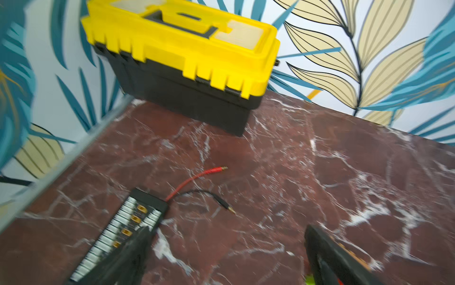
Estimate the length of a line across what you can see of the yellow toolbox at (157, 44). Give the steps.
Physical size ≈ 35.1 cm
Opposite edges: (84, 17), (267, 85)
Size in pixels = √((267 - 84)² + (85 - 17)²) = 195 px
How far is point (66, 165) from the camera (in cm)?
29.1
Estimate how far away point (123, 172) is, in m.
0.297
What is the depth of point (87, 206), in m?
0.257
